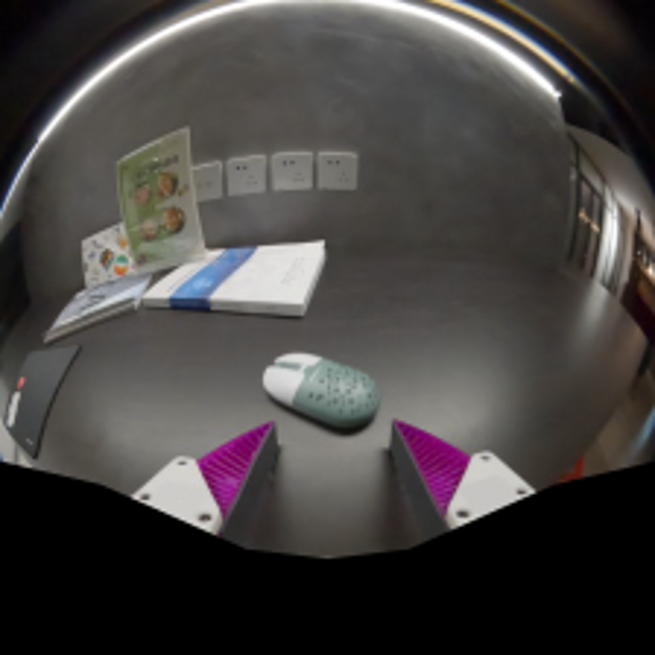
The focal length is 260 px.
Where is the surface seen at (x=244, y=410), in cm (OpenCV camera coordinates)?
(-7.6, 7.6, 21.4)

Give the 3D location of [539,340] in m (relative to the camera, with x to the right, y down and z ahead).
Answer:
(0.342, 0.023, 0.305)

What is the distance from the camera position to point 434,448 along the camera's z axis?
114 mm

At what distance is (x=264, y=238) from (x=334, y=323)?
0.340 metres

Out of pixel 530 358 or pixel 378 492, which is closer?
pixel 378 492

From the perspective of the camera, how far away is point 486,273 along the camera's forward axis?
0.517 m

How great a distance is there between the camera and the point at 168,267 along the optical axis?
1.613 feet

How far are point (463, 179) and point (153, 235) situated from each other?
0.765 m

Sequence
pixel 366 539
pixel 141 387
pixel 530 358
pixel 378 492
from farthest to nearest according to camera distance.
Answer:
pixel 530 358 → pixel 141 387 → pixel 378 492 → pixel 366 539

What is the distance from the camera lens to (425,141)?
0.457 metres

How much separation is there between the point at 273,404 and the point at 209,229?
488 millimetres

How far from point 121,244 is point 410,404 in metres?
0.726

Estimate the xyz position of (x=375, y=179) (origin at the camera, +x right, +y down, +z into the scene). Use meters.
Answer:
(0.110, -0.337, 0.511)

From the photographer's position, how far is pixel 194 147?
410mm

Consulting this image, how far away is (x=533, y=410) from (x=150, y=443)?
0.387m

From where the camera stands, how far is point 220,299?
0.345 metres

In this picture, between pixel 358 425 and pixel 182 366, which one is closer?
pixel 358 425

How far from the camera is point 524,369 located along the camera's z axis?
253 millimetres

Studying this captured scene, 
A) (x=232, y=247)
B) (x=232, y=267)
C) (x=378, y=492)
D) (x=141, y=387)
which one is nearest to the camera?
(x=378, y=492)

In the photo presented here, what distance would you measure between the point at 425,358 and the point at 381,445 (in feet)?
0.424

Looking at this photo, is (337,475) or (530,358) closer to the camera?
(337,475)

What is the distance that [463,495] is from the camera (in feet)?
0.219

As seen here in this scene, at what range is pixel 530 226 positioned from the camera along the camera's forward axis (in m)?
0.581
